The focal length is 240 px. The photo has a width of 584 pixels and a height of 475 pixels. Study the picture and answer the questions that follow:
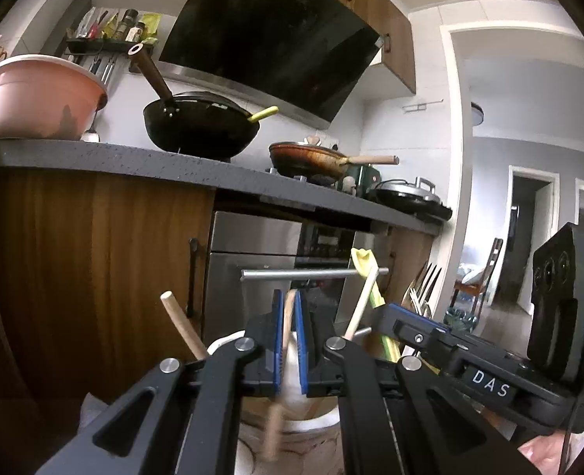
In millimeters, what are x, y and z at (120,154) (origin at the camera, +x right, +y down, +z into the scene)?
(-254, -124, 274)

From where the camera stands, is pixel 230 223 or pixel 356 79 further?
pixel 356 79

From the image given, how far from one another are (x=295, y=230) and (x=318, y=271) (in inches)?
4.27

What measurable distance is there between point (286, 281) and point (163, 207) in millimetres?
310

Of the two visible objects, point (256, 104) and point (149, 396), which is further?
point (256, 104)

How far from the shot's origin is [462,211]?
97.6 cm

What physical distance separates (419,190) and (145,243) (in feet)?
2.947

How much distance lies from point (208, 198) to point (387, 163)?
1.848ft

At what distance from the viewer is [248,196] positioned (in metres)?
0.507

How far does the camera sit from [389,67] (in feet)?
2.997

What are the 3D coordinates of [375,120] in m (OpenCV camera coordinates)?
(0.530, -0.743, 1.334)

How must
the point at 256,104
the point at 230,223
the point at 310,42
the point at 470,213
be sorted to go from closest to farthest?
the point at 230,223 < the point at 310,42 < the point at 256,104 < the point at 470,213

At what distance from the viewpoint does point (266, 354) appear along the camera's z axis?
0.253 feet

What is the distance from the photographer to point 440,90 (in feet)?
3.103

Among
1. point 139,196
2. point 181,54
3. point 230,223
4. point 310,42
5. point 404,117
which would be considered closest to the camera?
point 139,196

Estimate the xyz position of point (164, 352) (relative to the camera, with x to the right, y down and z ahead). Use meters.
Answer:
(-0.255, 0.229, 0.392)

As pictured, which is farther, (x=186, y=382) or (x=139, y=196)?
(x=139, y=196)

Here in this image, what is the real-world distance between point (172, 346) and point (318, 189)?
45.0 centimetres

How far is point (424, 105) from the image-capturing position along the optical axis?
1.043 meters

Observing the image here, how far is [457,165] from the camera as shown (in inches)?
35.97

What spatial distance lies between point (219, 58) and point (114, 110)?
46.0 cm

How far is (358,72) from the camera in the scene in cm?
96.7

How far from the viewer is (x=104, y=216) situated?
0.977ft
